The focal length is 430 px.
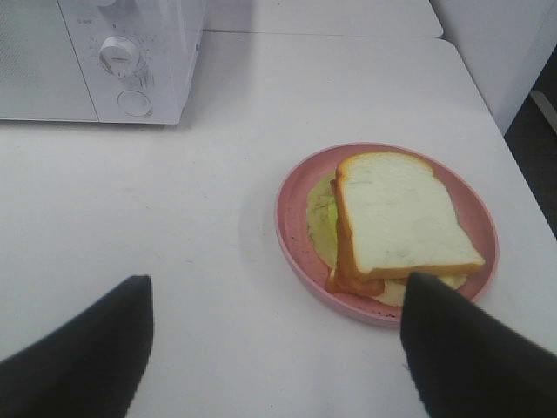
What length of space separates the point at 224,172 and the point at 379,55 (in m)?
0.335

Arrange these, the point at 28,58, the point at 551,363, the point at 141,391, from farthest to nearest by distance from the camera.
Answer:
1. the point at 28,58
2. the point at 141,391
3. the point at 551,363

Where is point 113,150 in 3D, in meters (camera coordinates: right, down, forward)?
(-0.191, -0.048, 0.507)

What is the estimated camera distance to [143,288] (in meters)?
0.109

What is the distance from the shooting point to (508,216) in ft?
1.520

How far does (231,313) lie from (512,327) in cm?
24.3

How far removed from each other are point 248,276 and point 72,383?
12.95 inches

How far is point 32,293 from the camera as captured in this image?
0.383 meters

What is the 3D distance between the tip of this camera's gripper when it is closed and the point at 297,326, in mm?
263

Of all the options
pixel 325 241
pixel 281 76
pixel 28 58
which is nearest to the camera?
pixel 325 241

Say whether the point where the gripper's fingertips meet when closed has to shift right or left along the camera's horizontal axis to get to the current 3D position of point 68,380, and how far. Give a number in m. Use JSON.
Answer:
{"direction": "left", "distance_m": 0.035}

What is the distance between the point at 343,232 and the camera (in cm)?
37.8

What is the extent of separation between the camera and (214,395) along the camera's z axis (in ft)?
1.087

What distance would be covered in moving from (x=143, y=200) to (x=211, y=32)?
0.354m

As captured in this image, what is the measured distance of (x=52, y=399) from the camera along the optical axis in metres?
0.068

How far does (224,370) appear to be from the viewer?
34.4 centimetres

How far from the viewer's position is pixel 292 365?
0.349 m

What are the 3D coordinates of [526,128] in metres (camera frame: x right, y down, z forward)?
(1.002, -0.255, 1.769)

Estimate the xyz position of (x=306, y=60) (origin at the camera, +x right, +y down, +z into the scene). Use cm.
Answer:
(4.2, -19.5, 64.8)

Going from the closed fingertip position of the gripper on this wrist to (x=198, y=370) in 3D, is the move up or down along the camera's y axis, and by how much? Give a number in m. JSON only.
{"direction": "down", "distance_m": 0.109}

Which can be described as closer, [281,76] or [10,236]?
[10,236]

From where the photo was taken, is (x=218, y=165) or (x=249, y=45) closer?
(x=218, y=165)

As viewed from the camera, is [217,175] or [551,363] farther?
[217,175]

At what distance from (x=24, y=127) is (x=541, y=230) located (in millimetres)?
592

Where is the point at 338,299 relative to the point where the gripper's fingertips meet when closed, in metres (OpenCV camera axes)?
(0.050, 0.058, 0.242)

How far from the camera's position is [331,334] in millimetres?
366

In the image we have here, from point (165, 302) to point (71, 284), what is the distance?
0.087 metres
